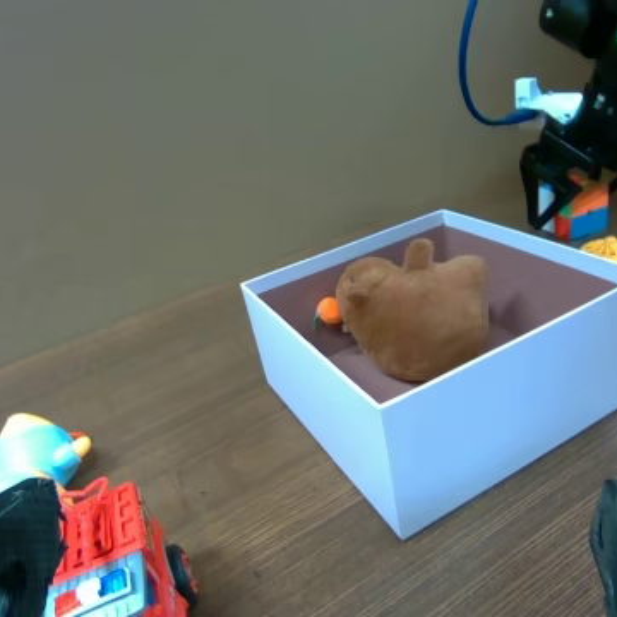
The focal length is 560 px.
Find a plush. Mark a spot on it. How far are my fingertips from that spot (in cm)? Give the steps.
Where the fingertips would meet: pixel (323, 507), depth ≈ 9.5 cm
Plush: pixel (413, 307), depth ≈ 39.1 cm
Forward = object depth - fingertip depth = 39.1 - 9.5 = 29.6 cm
Right of the fingertips ≈ 6.0 cm
Down from the fingertips ≈ -3.6 cm
Total distance = √(forward² + right² + down²) = √(29.6² + 6.0² + (-3.6)²) = 30.4 cm
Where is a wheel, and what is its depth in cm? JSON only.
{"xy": [177, 556], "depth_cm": 27.7}
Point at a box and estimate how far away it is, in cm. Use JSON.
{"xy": [427, 439], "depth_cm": 27.3}
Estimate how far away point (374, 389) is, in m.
0.417
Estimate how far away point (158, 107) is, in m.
0.556
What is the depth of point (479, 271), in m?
0.396
